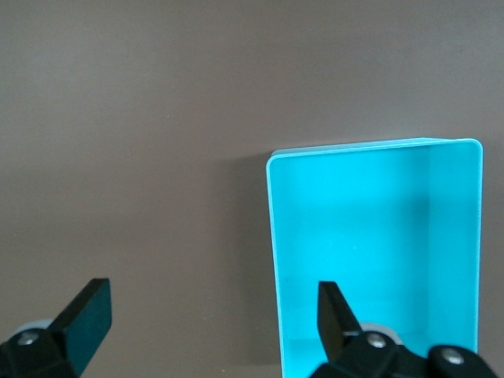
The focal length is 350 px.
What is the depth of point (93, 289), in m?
0.135
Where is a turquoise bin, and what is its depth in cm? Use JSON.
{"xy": [377, 218], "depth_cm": 50.5}
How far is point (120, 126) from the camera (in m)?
0.497
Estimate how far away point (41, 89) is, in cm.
49.2
